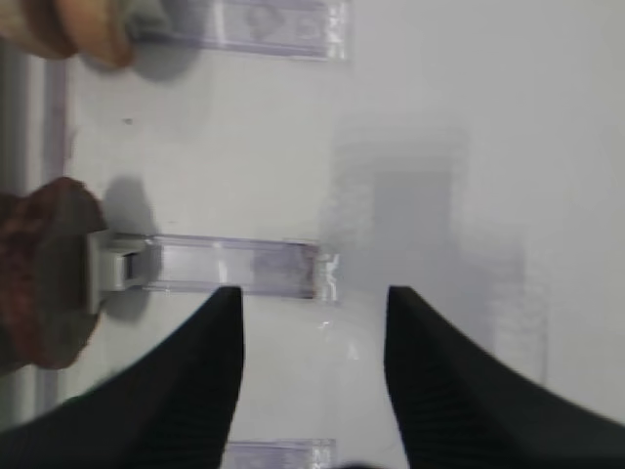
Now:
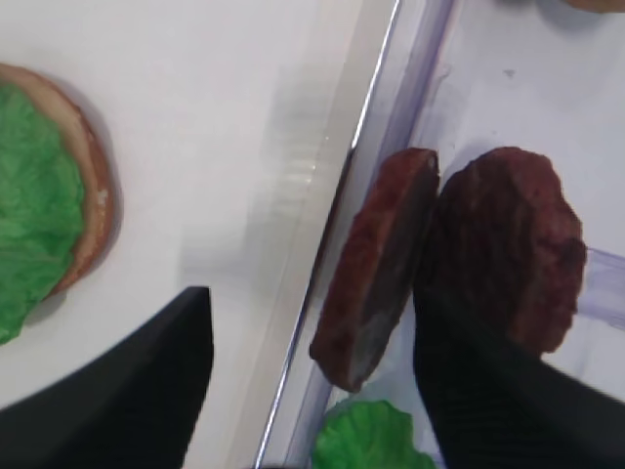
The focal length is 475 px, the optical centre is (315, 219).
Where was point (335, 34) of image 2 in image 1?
out of view
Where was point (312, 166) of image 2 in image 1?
out of view
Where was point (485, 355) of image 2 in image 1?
on the gripper
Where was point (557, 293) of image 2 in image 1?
[5, 273]
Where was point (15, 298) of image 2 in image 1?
out of view
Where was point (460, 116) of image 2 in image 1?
[98, 161]
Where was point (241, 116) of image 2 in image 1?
out of view
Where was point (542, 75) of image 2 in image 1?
[154, 118]
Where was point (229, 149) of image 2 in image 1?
out of view
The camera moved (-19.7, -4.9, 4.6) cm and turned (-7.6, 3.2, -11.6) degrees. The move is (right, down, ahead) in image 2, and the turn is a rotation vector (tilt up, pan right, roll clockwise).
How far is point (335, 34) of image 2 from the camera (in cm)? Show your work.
Match in image 1: out of view, so can't triangulate
Estimated depth ≈ 20.5 cm
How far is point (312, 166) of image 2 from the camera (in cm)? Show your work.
Match in image 1: out of view, so can't triangulate
Estimated depth ≈ 21.4 cm
